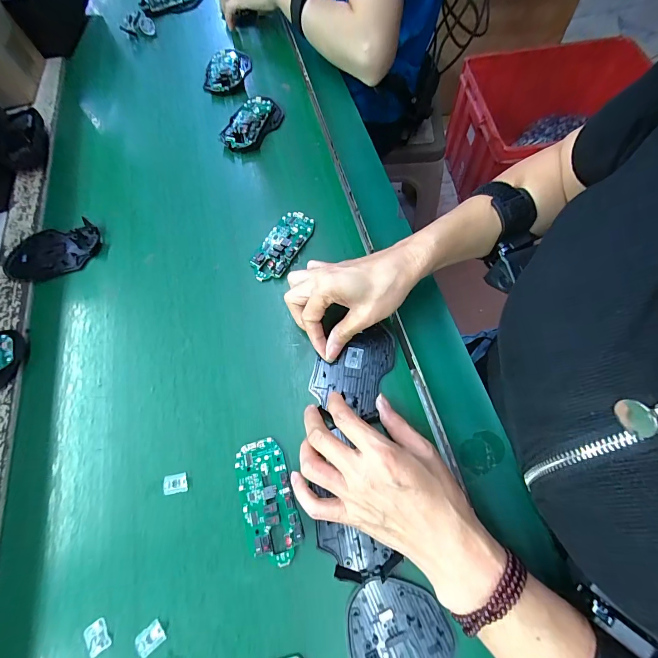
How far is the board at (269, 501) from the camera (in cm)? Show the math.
Edges: (253, 441), (285, 566)
Real size ≈ 11.2 cm
Apparent size = √((285 - 253)² + (566 - 441)²) = 129 px
Focal length ≈ 330 px
Distance from the camera = focal length × real size / apparent size = 330 × 11.2 / 129 = 28.7 cm
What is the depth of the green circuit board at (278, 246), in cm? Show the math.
Edges: (305, 214), (257, 280)
Real size ≈ 9.7 cm
Apparent size = √((305 - 257)² + (280 - 214)²) = 82 px
Distance from the camera = focal length × real size / apparent size = 330 × 9.7 / 82 = 39.0 cm
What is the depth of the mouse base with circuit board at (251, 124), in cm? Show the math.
Edges: (274, 101), (228, 148)
Real size ≈ 10.0 cm
Apparent size = √((274 - 228)² + (148 - 101)²) = 66 px
Distance from the camera = focal length × real size / apparent size = 330 × 10.0 / 66 = 50.0 cm
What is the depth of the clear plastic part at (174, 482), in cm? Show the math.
Edges: (162, 487), (188, 481)
Real size ≈ 2.3 cm
Apparent size = √((188 - 162)² + (487 - 481)²) = 27 px
Distance from the camera = focal length × real size / apparent size = 330 × 2.3 / 27 = 28.1 cm
